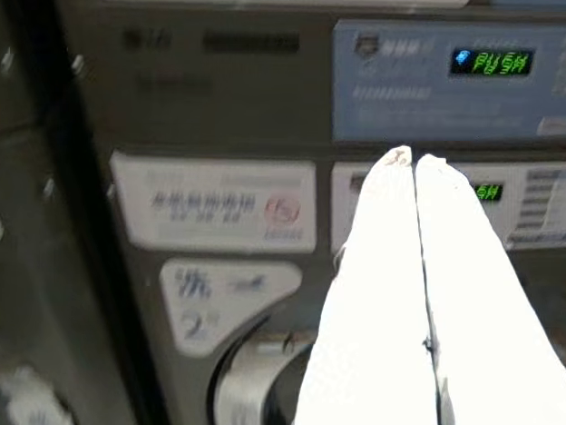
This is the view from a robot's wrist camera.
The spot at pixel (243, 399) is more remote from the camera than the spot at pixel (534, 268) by 16 cm.
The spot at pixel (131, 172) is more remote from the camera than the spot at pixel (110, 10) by 10 cm.
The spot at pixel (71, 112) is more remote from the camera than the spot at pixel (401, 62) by 13 cm.
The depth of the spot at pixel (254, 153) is 55 cm.
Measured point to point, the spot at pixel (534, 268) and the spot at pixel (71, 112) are 50 cm apart.
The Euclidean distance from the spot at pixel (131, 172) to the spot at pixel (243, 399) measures 35 cm.
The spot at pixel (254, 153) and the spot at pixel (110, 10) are 16 cm apart.
